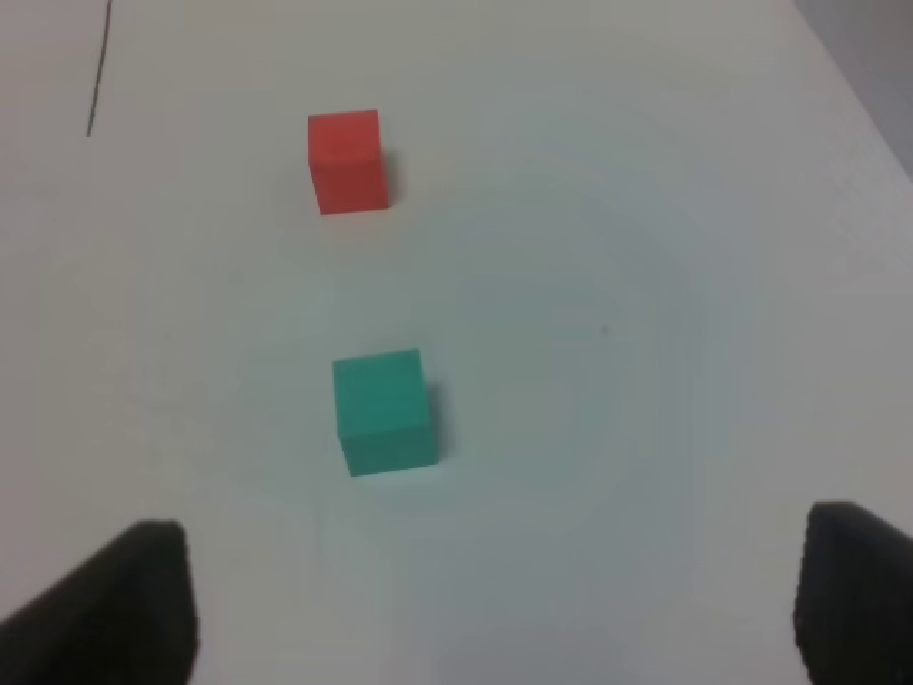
required jaw opening for the red cube located at (344, 141) (metres) = 0.041
the green cube located at (385, 431) grip opening (metres) = 0.040
the green cube located at (385, 431) depth from viewpoint (metres) = 0.376
3D dist the green cube located at (385, 431) to the red cube located at (344, 141) (metres) = 0.188
